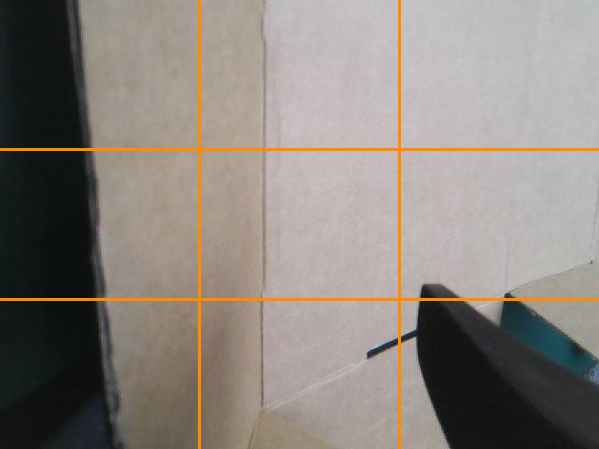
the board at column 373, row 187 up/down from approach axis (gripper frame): up 0.003 m
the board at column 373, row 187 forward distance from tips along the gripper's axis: 0.099 m
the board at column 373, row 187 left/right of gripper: right
